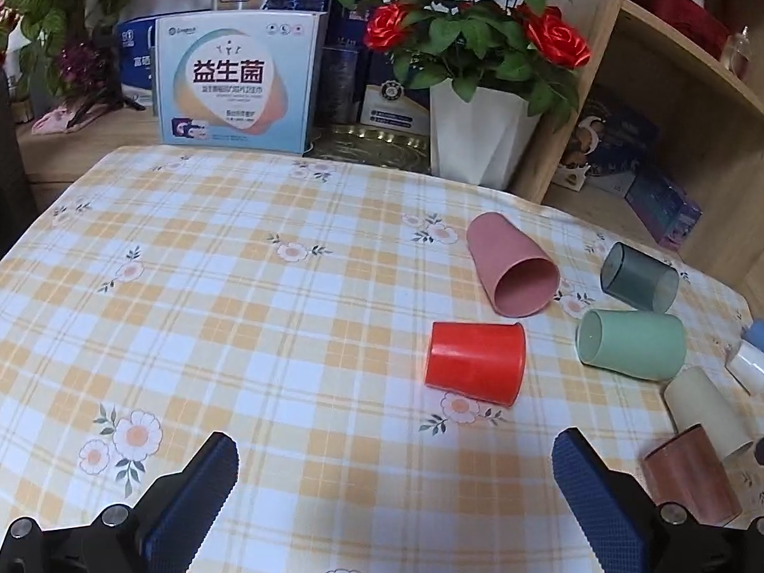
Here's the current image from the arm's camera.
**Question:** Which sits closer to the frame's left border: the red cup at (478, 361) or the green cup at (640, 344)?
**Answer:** The red cup

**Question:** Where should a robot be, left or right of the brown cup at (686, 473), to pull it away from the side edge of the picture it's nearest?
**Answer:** Left

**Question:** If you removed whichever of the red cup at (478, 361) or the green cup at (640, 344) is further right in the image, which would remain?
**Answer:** The red cup

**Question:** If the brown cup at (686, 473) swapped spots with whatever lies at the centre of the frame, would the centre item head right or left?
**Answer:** Right

